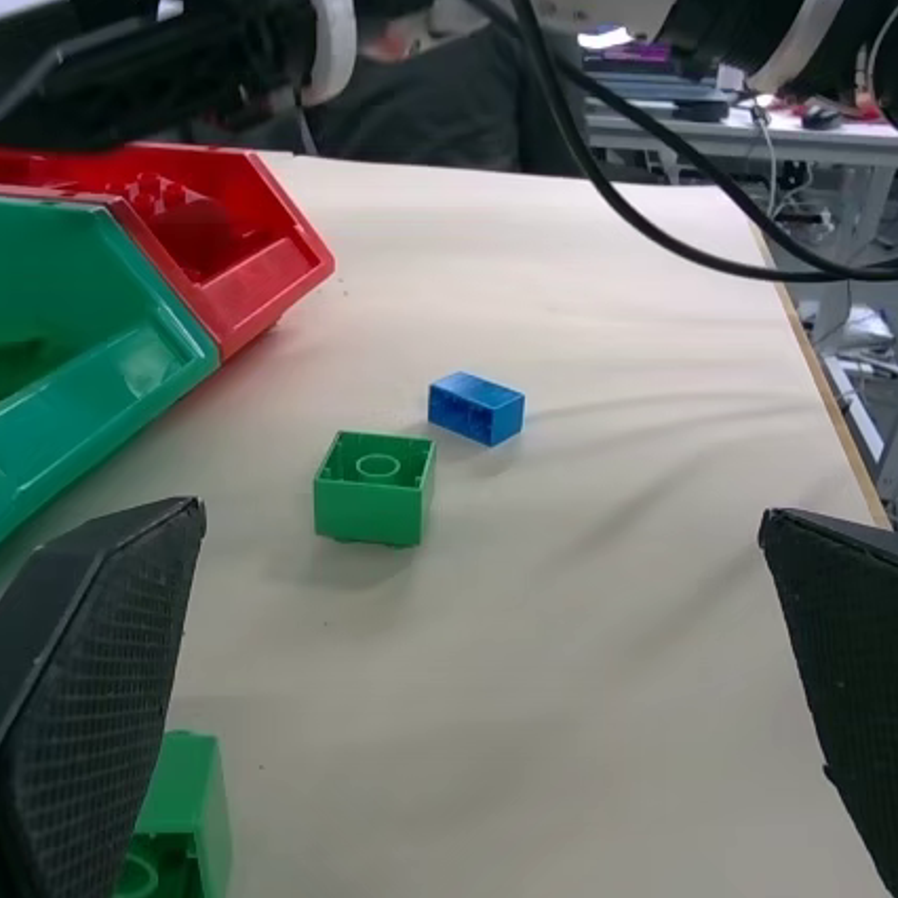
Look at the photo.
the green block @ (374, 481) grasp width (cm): 3
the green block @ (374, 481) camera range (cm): 25
